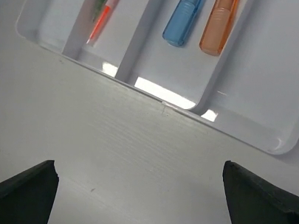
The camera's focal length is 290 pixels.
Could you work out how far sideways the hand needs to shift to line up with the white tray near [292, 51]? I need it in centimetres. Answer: 15.4 cm right
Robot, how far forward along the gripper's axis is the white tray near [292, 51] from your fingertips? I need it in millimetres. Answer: 180 mm
